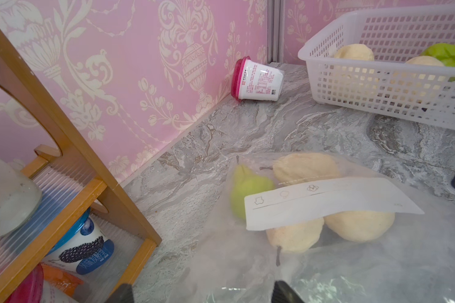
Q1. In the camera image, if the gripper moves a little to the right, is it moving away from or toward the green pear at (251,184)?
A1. toward

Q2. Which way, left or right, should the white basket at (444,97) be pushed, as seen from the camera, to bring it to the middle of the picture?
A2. left

